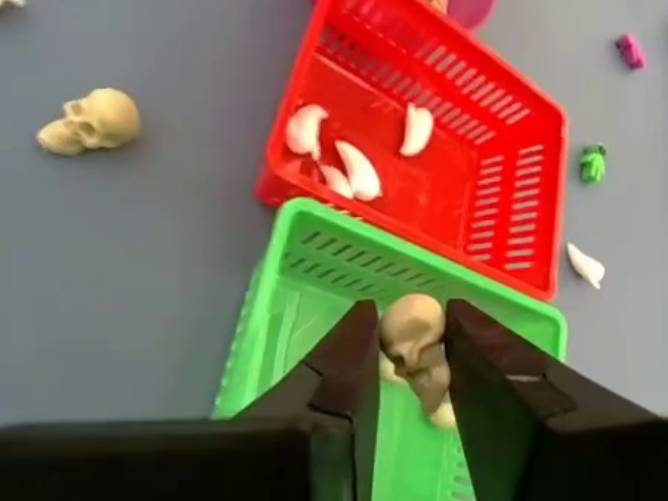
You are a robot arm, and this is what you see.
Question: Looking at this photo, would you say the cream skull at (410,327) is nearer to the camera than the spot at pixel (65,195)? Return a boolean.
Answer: True

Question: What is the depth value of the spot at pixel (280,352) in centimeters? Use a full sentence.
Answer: The depth of the spot at pixel (280,352) is 20.7 cm.

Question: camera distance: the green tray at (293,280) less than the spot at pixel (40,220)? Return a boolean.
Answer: False

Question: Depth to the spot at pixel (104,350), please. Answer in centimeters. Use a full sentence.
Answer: The distance between the lens and the spot at pixel (104,350) is 17.8 cm.

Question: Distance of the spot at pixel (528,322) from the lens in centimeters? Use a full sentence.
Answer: The spot at pixel (528,322) is at a depth of 22.7 cm.

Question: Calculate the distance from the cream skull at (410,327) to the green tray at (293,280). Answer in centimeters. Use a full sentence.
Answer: As the crow flies, the cream skull at (410,327) to the green tray at (293,280) is 12.3 cm.

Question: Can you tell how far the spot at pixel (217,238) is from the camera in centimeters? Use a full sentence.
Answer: Seen from the camera, the spot at pixel (217,238) lies at a depth of 20.6 cm.

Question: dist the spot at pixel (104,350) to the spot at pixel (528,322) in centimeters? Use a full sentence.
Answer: The direct distance between the spot at pixel (104,350) and the spot at pixel (528,322) works out to 18.4 cm.

